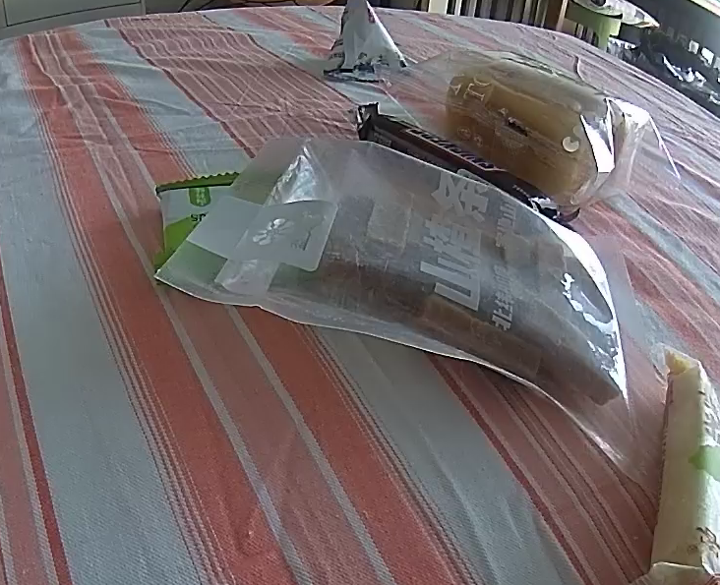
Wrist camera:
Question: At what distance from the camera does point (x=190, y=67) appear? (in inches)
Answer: 14.4 inches

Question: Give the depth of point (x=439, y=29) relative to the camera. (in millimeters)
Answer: 575 millimeters

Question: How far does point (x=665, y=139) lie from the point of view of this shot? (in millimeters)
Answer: 453 millimeters

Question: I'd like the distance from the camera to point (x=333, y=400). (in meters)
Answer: 0.158 meters

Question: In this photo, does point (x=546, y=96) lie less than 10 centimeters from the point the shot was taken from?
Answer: no

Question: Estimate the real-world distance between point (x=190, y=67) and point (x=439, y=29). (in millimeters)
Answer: 307 millimeters

